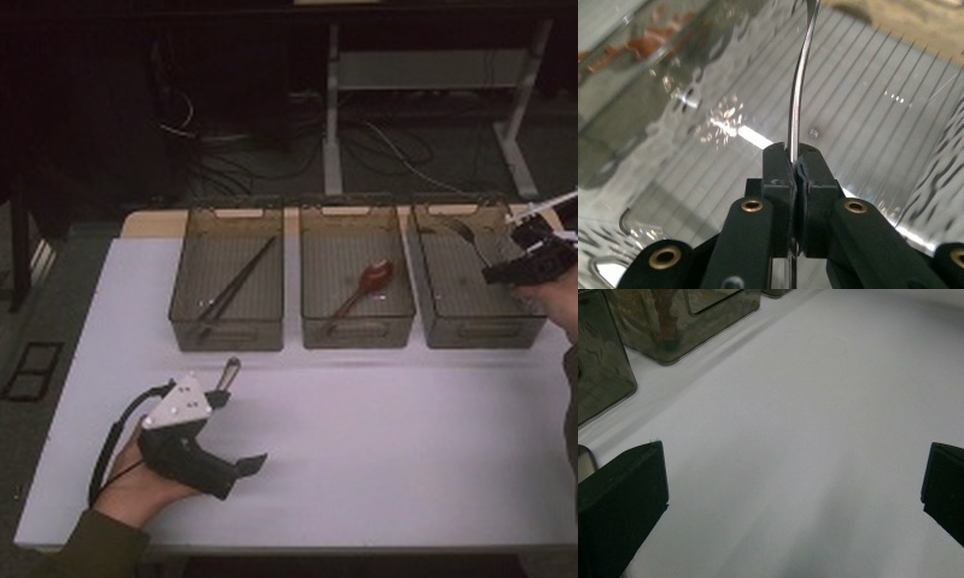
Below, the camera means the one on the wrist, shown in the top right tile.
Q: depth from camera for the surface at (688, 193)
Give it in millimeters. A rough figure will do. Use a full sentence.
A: The depth of the surface at (688, 193) is 176 mm.
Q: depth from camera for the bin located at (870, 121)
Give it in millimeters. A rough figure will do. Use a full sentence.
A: The depth of the bin located at (870, 121) is 193 mm.
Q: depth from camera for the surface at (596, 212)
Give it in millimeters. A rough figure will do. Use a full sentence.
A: The depth of the surface at (596, 212) is 148 mm.
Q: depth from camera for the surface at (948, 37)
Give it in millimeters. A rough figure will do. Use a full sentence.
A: The depth of the surface at (948, 37) is 205 mm.
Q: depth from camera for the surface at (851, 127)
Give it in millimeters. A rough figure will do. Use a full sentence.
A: The depth of the surface at (851, 127) is 192 mm.
